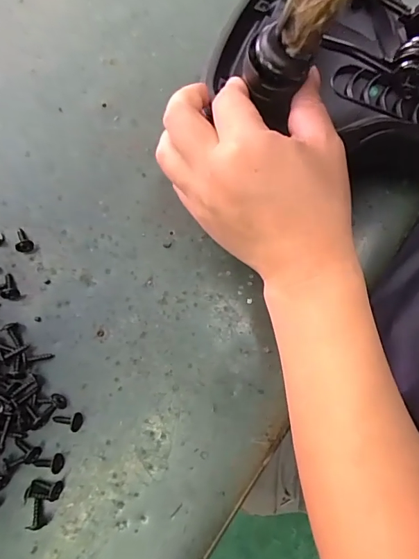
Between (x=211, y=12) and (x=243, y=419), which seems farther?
(x=211, y=12)

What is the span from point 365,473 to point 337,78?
0.280 metres

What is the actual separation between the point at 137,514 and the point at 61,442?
0.073m

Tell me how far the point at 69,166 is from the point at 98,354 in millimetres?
160

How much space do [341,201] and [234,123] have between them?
0.075 meters

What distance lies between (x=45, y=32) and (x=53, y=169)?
0.458 ft

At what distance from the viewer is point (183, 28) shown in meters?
0.380

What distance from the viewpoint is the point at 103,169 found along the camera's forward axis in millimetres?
347

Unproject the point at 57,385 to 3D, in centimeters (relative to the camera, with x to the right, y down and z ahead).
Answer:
(-11.1, 7.8, 30.1)

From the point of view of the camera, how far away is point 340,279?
233mm

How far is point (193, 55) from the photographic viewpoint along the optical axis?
371 millimetres

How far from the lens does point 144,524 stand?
28.2 centimetres

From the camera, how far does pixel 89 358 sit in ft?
1.006

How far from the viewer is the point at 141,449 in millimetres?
293

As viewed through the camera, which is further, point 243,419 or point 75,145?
point 75,145

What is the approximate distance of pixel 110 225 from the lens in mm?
334

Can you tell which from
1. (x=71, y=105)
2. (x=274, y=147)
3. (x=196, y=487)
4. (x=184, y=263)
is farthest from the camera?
(x=71, y=105)

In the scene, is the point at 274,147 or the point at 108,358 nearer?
the point at 274,147

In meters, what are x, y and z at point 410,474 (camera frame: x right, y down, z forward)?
(0.108, 0.105, 0.222)

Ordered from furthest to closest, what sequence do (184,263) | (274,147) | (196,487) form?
(184,263) > (196,487) > (274,147)

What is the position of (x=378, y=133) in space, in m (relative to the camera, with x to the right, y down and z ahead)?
(0.118, -0.102, 0.287)

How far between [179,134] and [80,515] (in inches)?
10.25

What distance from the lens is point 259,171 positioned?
0.731ft
